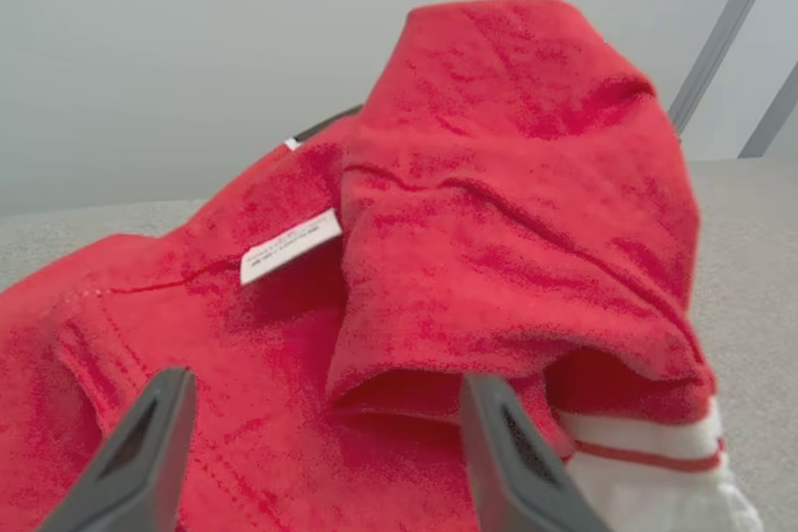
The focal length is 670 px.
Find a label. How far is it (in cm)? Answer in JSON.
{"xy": [317, 229], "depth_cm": 15.8}
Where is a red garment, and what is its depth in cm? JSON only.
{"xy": [500, 181], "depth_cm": 14.0}
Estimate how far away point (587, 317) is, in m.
0.125
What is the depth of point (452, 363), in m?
0.132
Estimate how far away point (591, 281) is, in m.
0.128
